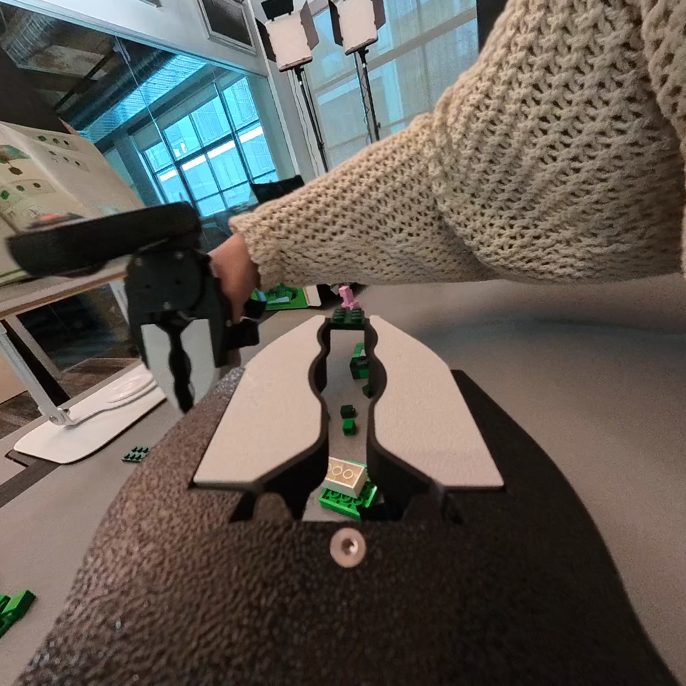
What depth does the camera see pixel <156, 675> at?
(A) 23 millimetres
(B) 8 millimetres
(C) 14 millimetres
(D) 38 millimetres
D
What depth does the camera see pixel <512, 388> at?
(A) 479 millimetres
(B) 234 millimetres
B
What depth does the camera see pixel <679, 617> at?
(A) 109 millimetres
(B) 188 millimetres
A
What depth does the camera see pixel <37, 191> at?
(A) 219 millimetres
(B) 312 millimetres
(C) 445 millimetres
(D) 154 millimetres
B
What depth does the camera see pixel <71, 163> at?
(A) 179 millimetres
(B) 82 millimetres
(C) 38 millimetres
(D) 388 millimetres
D
